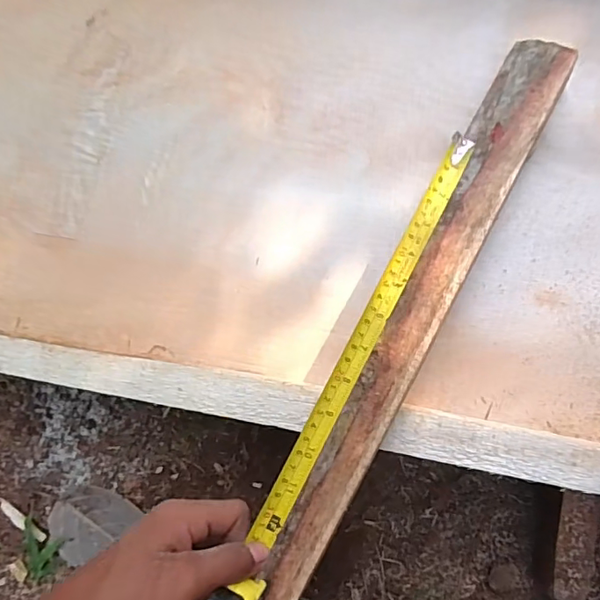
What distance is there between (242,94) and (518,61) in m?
0.25

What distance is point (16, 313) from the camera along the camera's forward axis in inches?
22.02

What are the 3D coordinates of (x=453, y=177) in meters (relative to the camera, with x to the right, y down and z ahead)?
(0.115, -0.086, 0.381)

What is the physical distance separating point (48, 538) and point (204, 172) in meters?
0.39

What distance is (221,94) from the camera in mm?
552

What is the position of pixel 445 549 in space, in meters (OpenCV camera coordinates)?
(0.147, 0.251, 0.471)

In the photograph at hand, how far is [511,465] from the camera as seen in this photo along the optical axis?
0.37m

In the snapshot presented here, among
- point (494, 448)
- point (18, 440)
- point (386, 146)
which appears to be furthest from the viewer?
point (18, 440)

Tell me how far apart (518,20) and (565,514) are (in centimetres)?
45.5

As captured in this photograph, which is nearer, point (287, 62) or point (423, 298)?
point (423, 298)

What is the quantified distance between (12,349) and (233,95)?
304 millimetres

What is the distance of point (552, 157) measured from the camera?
0.46 m

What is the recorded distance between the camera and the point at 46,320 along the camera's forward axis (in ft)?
1.79

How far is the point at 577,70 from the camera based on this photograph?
0.47 m

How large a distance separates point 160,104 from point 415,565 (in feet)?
1.69

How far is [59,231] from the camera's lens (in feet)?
1.84

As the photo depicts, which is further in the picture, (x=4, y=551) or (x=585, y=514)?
(x=4, y=551)

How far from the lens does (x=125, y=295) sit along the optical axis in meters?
0.53

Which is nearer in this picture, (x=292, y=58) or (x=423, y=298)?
(x=423, y=298)

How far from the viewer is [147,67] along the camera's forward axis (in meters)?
0.58

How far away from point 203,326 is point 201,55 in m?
0.26

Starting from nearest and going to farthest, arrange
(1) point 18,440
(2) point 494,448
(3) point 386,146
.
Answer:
(2) point 494,448 < (3) point 386,146 < (1) point 18,440

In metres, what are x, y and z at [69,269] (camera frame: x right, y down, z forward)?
(-0.213, -0.022, 0.552)
